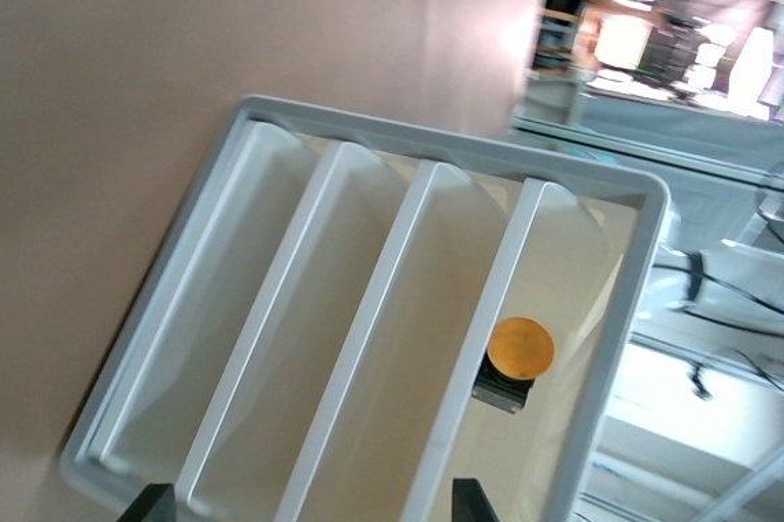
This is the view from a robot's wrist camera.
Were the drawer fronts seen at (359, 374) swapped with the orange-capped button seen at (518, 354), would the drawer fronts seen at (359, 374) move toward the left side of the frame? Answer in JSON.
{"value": "no"}
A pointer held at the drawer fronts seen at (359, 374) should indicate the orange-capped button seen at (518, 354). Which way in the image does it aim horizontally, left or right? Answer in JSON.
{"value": "right"}
